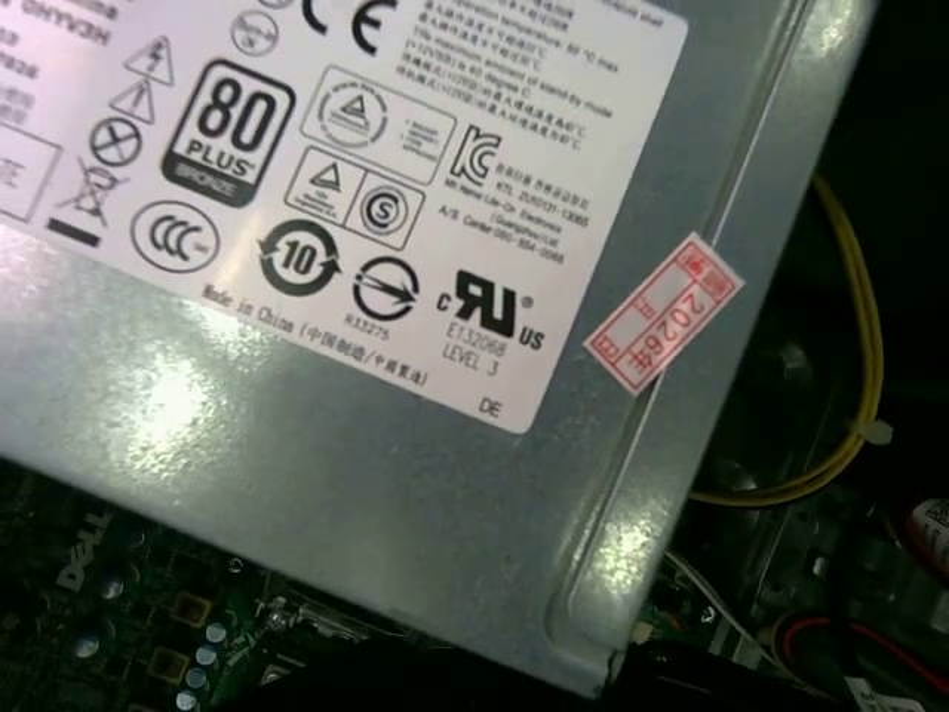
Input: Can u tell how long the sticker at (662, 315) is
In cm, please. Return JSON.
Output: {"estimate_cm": 1.5}
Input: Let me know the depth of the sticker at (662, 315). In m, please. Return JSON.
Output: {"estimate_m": 0.054}
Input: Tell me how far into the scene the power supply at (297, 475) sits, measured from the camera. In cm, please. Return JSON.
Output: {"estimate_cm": 5.2}
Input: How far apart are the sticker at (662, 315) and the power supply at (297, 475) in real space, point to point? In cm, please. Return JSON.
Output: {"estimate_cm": 3.6}
